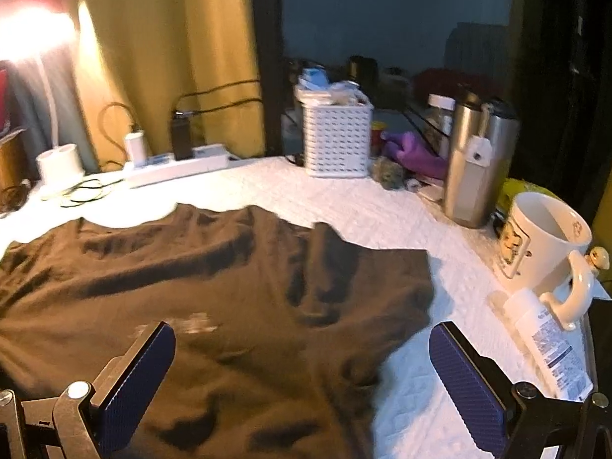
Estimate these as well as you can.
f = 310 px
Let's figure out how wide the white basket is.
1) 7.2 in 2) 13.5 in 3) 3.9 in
3) 3.9 in
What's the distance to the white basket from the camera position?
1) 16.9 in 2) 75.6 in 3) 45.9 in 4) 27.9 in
1) 16.9 in
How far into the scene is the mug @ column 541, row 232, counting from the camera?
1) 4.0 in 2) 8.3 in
2) 8.3 in
